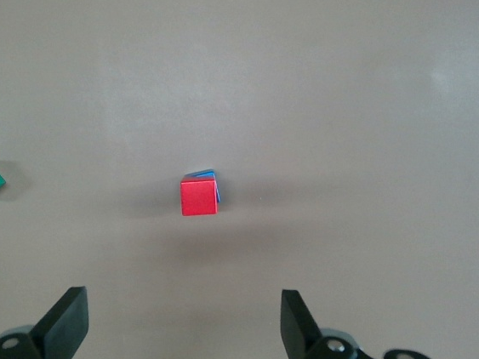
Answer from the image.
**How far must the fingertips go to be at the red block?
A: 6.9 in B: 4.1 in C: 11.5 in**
C

